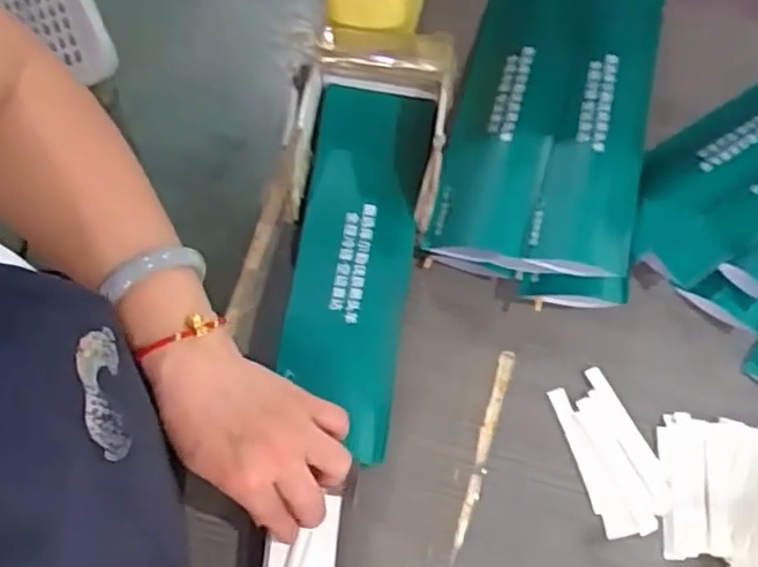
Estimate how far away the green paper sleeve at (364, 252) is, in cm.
50.0
